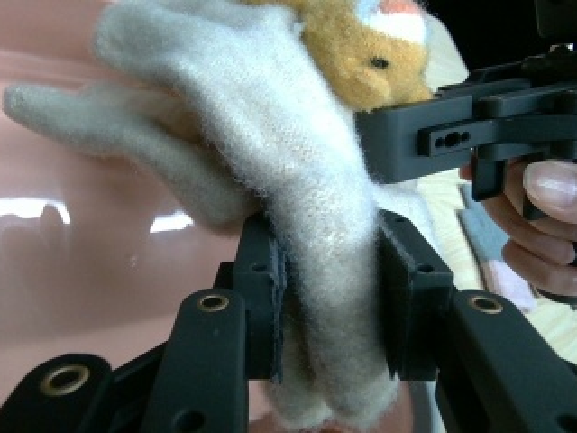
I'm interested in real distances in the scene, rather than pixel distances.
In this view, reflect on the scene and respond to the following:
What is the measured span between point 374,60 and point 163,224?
0.519 feet

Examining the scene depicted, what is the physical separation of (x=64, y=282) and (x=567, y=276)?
237 millimetres

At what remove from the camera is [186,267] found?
0.23 meters

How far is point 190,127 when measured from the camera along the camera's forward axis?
0.334 feet

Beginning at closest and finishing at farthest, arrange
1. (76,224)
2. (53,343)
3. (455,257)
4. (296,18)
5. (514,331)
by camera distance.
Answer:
1. (514,331)
2. (296,18)
3. (53,343)
4. (76,224)
5. (455,257)

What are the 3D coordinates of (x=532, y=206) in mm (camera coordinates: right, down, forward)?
(99, -4, 157)

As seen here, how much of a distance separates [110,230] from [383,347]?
174mm

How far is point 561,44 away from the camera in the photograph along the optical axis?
0.17 m

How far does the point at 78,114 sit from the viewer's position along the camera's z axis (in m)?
0.10

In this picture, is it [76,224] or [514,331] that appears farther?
[76,224]

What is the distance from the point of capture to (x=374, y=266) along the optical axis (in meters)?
0.09

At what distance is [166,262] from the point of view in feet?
0.74

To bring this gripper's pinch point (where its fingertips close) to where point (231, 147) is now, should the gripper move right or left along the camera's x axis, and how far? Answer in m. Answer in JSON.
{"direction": "left", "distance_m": 0.023}

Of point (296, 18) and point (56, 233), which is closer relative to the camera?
point (296, 18)

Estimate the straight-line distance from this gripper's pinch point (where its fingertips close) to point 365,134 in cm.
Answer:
4.0

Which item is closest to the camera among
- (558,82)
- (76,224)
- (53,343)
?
(558,82)

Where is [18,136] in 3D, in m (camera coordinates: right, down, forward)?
(-0.139, -0.041, 0.201)

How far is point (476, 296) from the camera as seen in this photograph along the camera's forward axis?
7.1 cm

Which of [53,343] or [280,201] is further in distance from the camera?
[53,343]

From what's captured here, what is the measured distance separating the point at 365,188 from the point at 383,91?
0.158 feet

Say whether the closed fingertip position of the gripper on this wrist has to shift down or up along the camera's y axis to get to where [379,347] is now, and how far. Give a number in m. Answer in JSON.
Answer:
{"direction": "down", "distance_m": 0.021}

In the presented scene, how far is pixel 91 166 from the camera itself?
0.22 metres

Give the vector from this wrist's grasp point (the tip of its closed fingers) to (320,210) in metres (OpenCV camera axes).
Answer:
(-0.003, -0.009, -0.028)

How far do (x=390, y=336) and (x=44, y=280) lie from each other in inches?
6.78

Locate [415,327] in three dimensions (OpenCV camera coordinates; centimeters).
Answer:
(2.4, 2.1, 7.5)

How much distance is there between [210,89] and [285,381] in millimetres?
68

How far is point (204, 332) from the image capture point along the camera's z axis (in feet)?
0.20
